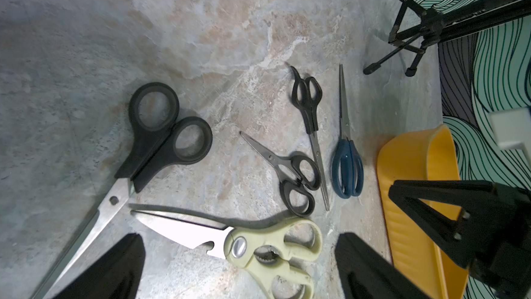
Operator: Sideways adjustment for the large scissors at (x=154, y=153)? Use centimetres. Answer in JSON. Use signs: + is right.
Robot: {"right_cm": -5.9}
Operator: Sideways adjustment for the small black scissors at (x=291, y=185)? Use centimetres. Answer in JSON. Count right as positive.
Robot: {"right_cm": 5.3}
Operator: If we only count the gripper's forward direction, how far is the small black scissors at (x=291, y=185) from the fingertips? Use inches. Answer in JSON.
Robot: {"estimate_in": 3.9}
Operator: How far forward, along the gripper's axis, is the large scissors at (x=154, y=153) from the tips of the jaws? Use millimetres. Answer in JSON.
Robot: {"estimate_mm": 55}
